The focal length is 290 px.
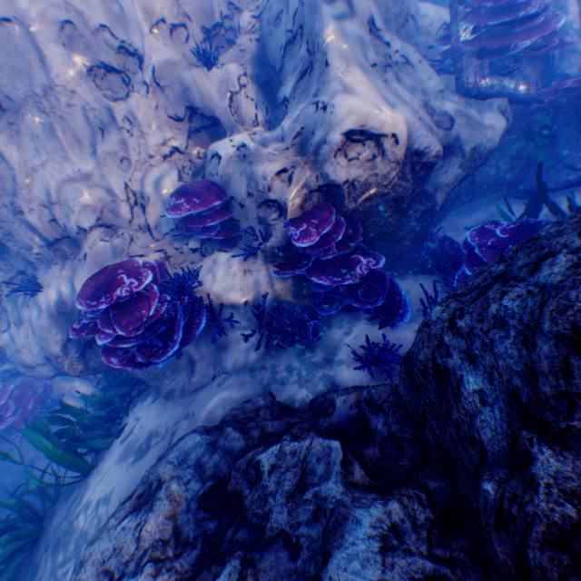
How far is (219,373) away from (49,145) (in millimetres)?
4764

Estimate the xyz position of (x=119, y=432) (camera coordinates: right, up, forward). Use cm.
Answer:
(-269, -223, 456)

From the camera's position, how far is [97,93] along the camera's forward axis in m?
4.75

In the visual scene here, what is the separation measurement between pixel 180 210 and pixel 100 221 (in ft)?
5.15

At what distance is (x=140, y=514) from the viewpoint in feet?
8.21

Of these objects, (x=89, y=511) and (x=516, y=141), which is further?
(x=516, y=141)

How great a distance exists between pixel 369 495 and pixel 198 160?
18.5 ft

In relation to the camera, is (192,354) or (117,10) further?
(117,10)

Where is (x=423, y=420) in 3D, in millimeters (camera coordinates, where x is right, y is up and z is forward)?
(981, -961, 2143)

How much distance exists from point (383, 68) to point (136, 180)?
465 centimetres

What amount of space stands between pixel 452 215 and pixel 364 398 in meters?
6.25

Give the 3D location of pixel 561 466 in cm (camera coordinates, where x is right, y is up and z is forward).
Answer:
(122, -79, 131)

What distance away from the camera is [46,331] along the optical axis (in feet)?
16.9

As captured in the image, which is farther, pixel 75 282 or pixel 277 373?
pixel 75 282

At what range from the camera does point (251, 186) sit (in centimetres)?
412

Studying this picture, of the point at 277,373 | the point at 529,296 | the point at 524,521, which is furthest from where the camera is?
the point at 277,373

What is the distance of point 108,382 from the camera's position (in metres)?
6.03

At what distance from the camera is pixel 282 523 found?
208cm

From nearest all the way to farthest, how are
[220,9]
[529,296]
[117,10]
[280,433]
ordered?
[529,296], [280,433], [117,10], [220,9]

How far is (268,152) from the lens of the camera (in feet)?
14.5

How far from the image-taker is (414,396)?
225cm

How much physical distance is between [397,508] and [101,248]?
17.6 feet

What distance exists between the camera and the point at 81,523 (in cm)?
342
